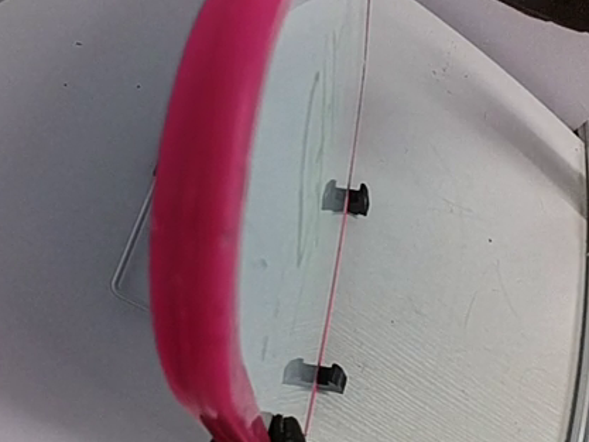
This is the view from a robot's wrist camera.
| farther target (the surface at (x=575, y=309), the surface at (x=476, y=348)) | the surface at (x=575, y=309) |
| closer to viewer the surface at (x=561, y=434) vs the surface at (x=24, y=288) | the surface at (x=24, y=288) |
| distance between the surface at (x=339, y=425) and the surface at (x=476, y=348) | 6.3in |
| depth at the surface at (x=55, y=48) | 14.4in |
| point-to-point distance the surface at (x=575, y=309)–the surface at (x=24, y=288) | 21.7in |
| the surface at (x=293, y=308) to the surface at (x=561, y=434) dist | 12.3in |
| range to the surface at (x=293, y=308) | 13.6in |
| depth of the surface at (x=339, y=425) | 12.6in |
